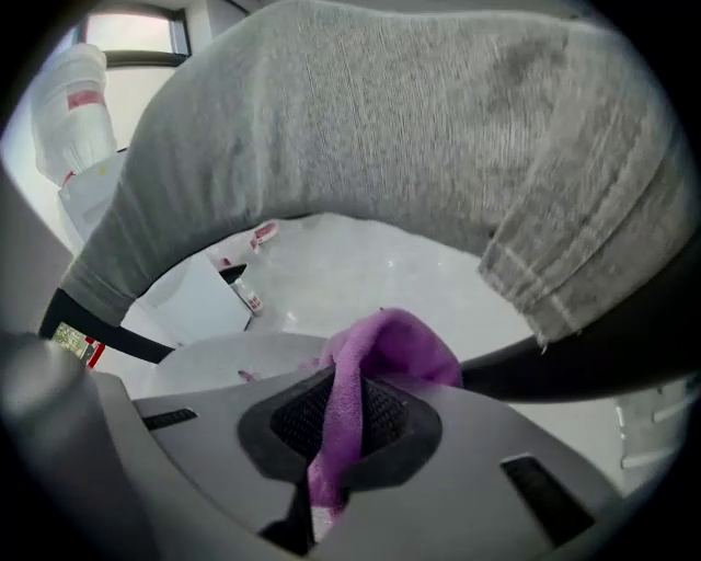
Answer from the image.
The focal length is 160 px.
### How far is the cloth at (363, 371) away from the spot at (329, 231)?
About 51.9 in.

